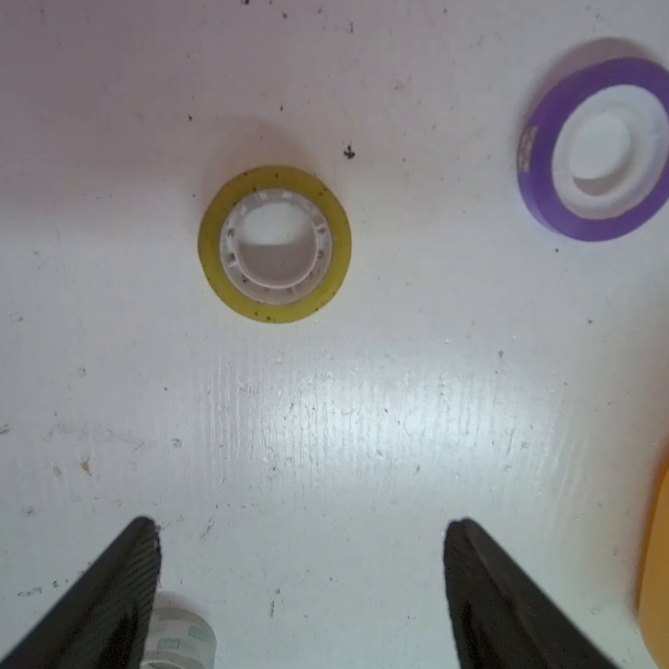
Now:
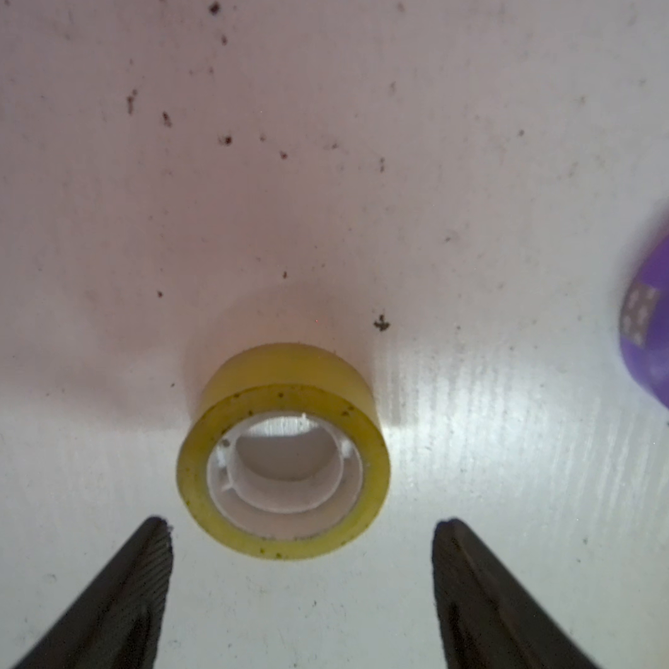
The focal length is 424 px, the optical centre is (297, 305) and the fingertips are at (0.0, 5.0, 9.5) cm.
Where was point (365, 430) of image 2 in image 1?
[334, 209]
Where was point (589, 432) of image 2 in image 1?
[500, 254]
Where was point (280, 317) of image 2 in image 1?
[276, 143]
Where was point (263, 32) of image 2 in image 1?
out of view
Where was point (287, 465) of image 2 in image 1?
[275, 270]
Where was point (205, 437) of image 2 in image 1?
[220, 209]
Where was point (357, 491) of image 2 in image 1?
[327, 265]
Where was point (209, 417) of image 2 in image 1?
[224, 191]
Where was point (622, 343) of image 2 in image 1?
[519, 178]
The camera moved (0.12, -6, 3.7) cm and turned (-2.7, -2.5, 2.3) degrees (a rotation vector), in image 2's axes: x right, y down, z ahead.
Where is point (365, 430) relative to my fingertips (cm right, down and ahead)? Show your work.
Match in image 1: (334, 209)
Lens distortion: small
Corrected for the turn = (334, 209) rotated by (2.7, 2.5, -2.3) degrees = (349, 185)
Parallax in y = 185 - 430 = -245 px
Pixels from centre = 185 - 305 = -120 px
Depth = (focal length * move down - pixels from centre * move ahead) / parallax = (424 * (-6) - (-120) * 3.7) / (-245) = (-2544 - (-444)) / (-245) = -2100 / (-245) = 8.6 cm
Right of the camera = (x - centre x) * depth / focal length = (365 - 297) * 8.6 / 424 = 1.4 cm
Down from the camera = (y - centre y) * depth / focal length = (430 - 305) * 8.6 / 424 = 2.5 cm
From the fingertips = (right, down, depth) - fingertips = (1.4, 2.5, 8.6) - (0.0, 5.0, 9.5) = (1.4, -2.5, -0.9) cm
If I closed now, would that point be between the fingertips? no
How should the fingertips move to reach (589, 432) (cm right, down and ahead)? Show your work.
Match in image 1: (500, 254)
Lens distortion: small
Corrected for the turn = (500, 254) rotated by (2.7, 2.5, -2.3) degrees = (522, 223)
Parallax in y = 223 - 432 = -209 px
Pixels from centre = 223 - 305 = -82 px
Depth = (focal length * move down - pixels from centre * move ahead) / parallax = (424 * (-6) - (-82) * 3.7) / (-209) = (-2544 - (-303.4)) / (-209) = -2240.6 / (-209) = 10.7 cm
Right of the camera: about 7.4 cm
Down from the camera: about 3.0 cm
From the fingertips = (right, down, depth) - fingertips = (7.4, 3.0, 10.7) - (0.0, 5.0, 9.5) = (7.4, -2.0, 1.2) cm
If I closed now, would that point be between the fingertips? no
